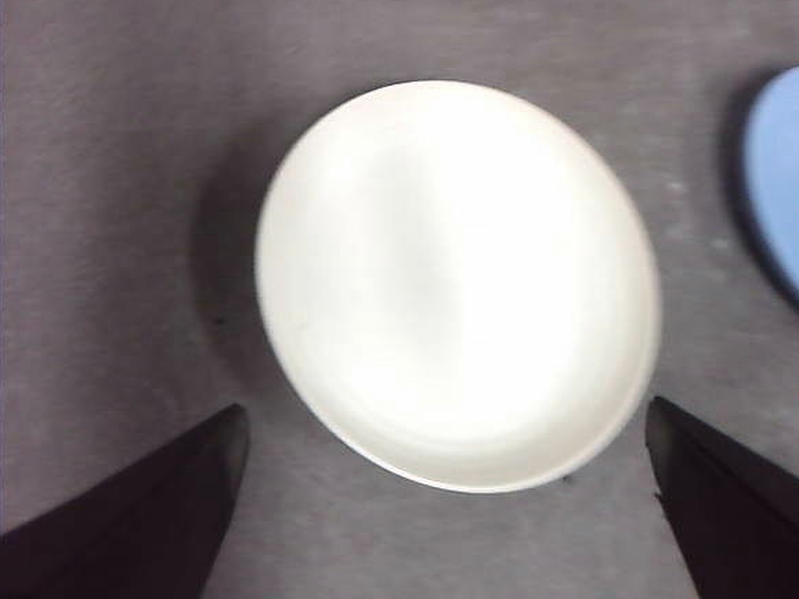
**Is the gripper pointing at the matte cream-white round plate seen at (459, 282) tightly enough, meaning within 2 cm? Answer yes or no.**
no

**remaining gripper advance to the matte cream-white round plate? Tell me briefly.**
Approx. 19.7 cm.

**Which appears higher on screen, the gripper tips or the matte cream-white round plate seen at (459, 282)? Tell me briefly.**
The matte cream-white round plate seen at (459, 282) is higher in the frame.

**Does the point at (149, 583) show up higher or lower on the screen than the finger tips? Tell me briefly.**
In the photo, the point at (149, 583) appears lower than the finger tips.

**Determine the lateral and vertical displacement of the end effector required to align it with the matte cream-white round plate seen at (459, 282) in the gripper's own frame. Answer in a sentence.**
Shift 0.4 cm right and 5.0 cm down.

